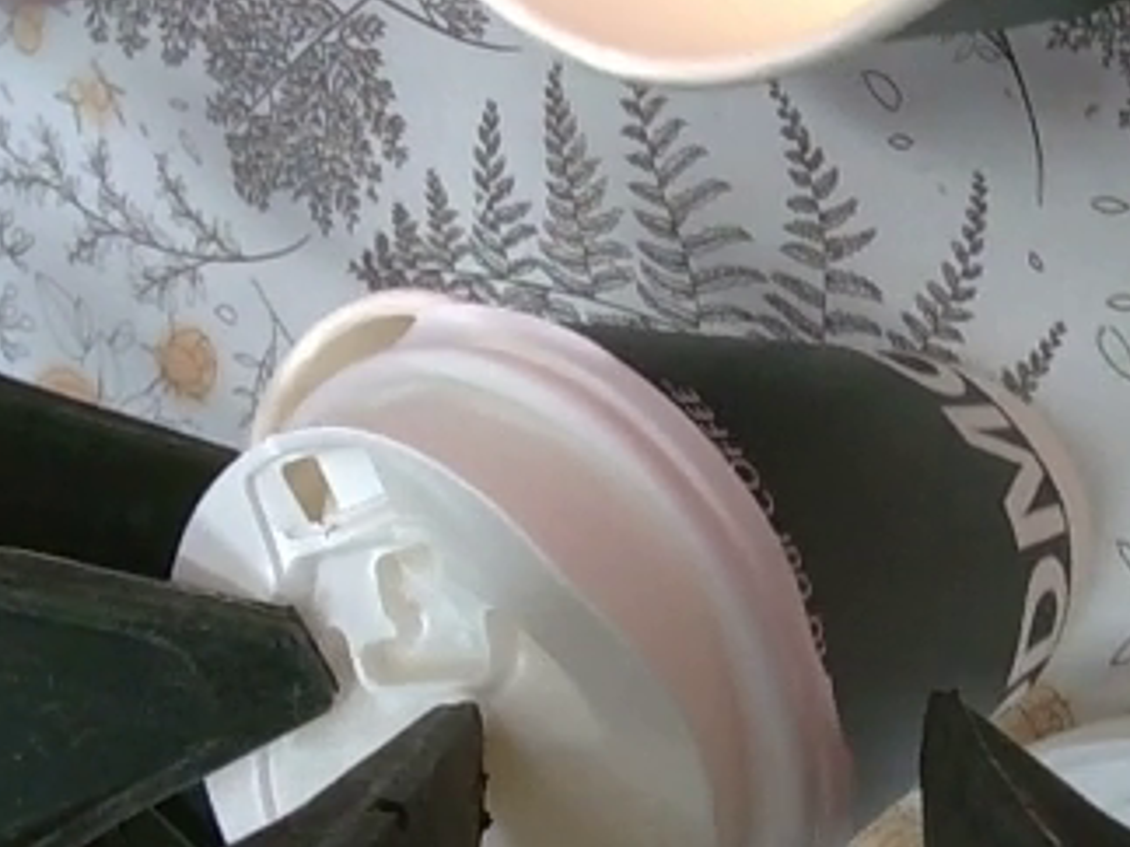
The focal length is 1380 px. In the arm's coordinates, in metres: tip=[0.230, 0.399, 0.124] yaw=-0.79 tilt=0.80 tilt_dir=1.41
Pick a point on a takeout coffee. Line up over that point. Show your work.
Takeout coffee: pixel (575, 652)
Going straight down, the gripper lands at: (702, 738)
Gap right in the picture ≈ -0.006 m
Gap up in the picture ≈ 0.013 m
Picture right, in the arm's axes = (cos(yaw), sin(yaw)) = (cos(-0.79), sin(-0.79)) = (0.704, -0.710)
Picture up, in the arm's axes = (-sin(yaw), cos(yaw)) = (0.710, 0.704)
Move = gap right × picture right + gap up × picture up = -0.006 × (0.704, -0.710) + 0.013 × (0.710, 0.704) = (0.005, 0.013) m
Goal = tip + move = (0.230, 0.399) + (0.005, 0.013) = (0.235, 0.412) m
Length of the move = √(0.005² + 0.013²) = 0.014 m
Lined up to begin with (within 0.02 m)? 0.014 < 0.02, so yes
